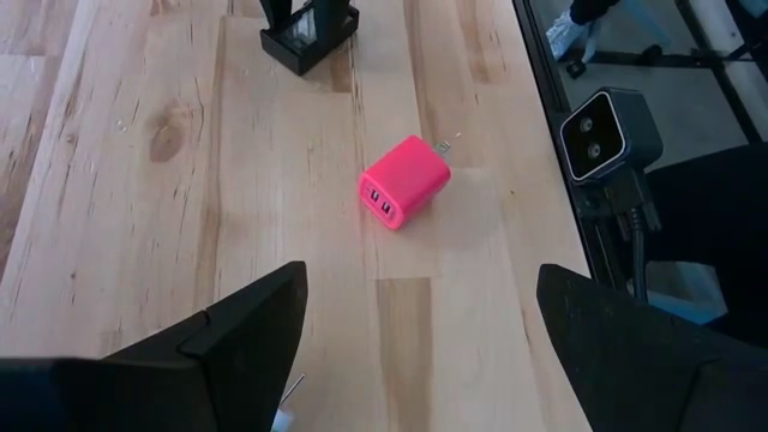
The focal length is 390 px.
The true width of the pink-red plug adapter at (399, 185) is 3.3cm.
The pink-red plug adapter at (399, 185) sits 20.3cm from the camera.
